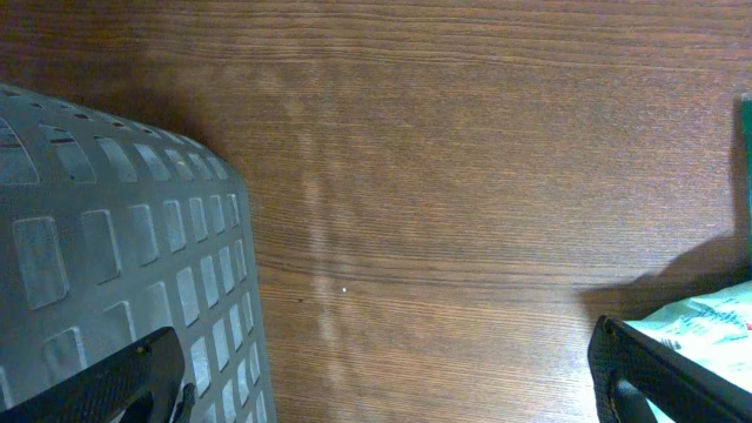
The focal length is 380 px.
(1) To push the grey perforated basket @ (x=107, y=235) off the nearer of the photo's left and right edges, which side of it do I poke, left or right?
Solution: right
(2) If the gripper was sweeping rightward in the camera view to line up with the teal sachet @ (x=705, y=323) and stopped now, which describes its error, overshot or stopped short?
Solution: stopped short
